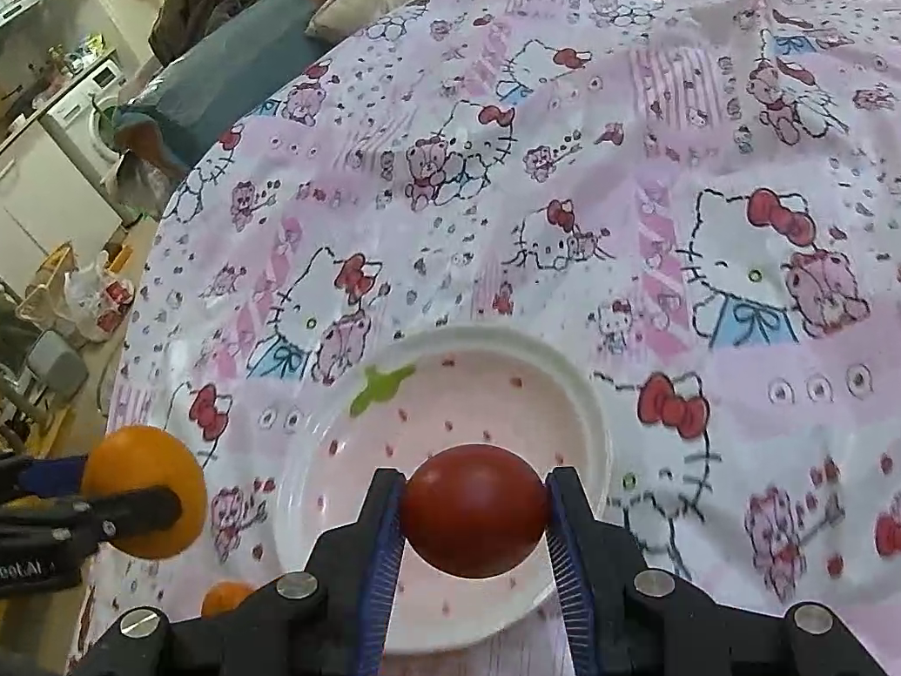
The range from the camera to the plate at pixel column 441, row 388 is 0.337 m.
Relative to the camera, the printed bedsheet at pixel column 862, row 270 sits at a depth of 0.246 m.
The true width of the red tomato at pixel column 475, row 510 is 0.030 m.
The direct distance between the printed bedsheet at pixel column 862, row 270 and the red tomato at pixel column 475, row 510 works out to 0.274 m.
